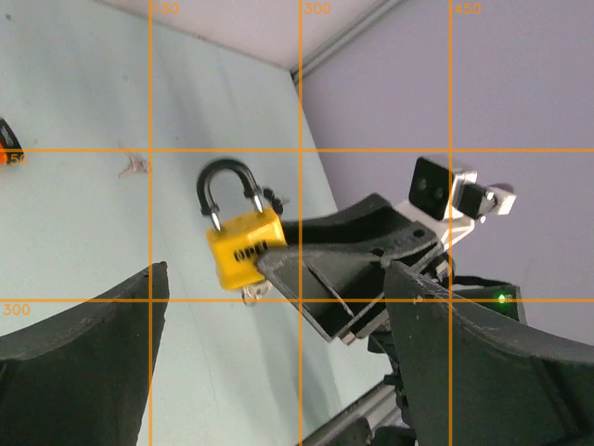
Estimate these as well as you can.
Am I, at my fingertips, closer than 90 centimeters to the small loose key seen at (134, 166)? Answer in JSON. {"value": true}
